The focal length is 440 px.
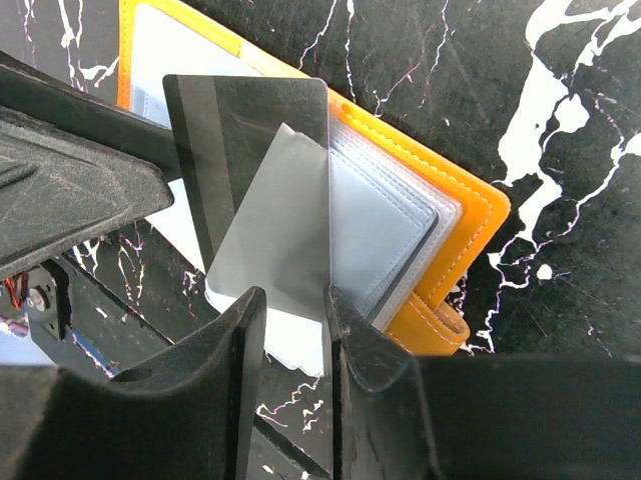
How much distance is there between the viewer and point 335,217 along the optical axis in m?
0.138

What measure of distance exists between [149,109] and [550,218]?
5.91 inches

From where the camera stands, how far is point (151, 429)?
49 millimetres

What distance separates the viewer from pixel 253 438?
24.1 centimetres

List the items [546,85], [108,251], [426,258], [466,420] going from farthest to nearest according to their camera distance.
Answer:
1. [108,251]
2. [426,258]
3. [546,85]
4. [466,420]

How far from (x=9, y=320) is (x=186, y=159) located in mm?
362

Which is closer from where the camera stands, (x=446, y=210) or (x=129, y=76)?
(x=446, y=210)

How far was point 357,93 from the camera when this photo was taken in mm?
136

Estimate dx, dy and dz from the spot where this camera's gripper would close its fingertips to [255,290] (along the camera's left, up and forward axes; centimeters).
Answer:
(1.1, 0.3, -0.8)

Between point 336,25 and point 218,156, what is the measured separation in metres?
0.054

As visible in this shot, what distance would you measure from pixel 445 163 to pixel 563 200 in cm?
3.2

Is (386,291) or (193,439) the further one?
(386,291)

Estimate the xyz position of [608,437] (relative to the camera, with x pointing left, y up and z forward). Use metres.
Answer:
(-0.020, -0.014, 0.030)

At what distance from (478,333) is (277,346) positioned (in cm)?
7.9

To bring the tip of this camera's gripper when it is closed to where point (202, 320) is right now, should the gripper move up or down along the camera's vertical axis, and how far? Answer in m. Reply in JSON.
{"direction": "down", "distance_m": 0.023}

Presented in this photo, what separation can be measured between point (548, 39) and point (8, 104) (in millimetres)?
154

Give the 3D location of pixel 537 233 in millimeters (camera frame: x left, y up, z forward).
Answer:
(-60, 2, 121)

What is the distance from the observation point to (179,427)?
5.5 cm

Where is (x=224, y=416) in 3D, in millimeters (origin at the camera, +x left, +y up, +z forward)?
(18, -33, 81)

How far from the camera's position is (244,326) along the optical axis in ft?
0.344

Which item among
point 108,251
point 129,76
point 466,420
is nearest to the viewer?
point 466,420

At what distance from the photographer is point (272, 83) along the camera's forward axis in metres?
0.121

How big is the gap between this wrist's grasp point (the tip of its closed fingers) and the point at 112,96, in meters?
0.134

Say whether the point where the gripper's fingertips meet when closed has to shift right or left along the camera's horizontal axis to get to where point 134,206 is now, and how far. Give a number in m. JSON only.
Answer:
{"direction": "left", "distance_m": 0.044}

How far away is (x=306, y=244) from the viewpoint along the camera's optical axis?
14.5 centimetres

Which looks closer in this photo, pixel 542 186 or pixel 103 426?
pixel 103 426

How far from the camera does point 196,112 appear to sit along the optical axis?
0.439 ft
